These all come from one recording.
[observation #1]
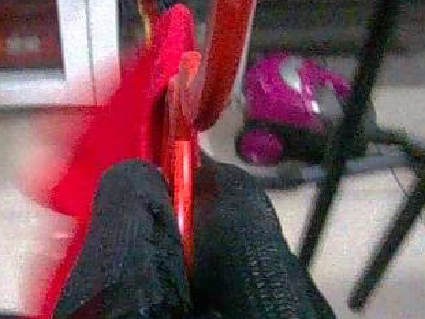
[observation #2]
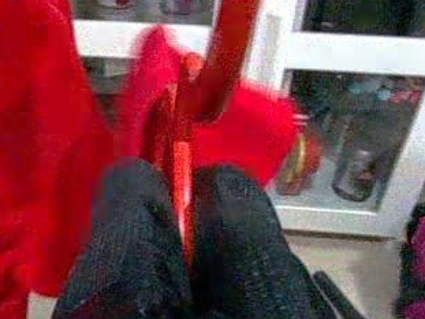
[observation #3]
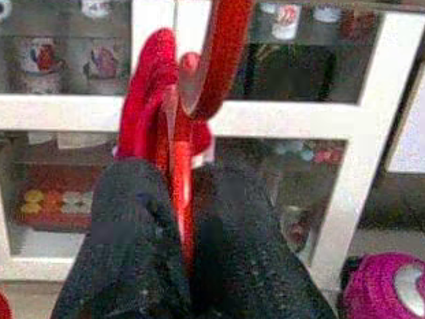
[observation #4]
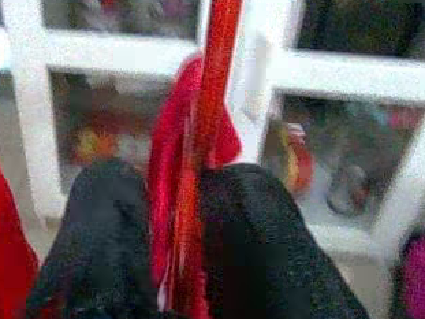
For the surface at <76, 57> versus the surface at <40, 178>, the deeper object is the surface at <40, 178>.
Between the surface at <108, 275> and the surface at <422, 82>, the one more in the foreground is the surface at <108, 275>.
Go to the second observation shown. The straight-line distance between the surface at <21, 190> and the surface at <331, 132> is 72 centimetres.
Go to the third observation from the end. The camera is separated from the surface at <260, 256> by 7 centimetres.
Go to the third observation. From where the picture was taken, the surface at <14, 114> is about 80 centimetres away.
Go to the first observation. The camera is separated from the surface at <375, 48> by 51 centimetres.
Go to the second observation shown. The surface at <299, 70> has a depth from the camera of 92 centimetres.
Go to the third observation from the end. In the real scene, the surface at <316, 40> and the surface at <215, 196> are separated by 81 centimetres, point to point.
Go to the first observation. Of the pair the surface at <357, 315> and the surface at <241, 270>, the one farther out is the surface at <357, 315>.
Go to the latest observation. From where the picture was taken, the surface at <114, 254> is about 7 centimetres away.
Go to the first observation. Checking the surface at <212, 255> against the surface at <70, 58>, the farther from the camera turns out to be the surface at <70, 58>.
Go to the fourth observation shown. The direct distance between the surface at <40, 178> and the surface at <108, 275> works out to 94 centimetres.
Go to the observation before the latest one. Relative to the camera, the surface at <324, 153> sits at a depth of 91 centimetres.
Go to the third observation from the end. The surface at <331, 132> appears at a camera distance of 101 centimetres.
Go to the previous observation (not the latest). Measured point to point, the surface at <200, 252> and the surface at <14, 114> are 79 centimetres apart.
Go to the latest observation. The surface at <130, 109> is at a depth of 92 centimetres.
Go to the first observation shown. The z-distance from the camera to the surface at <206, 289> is 7 centimetres.
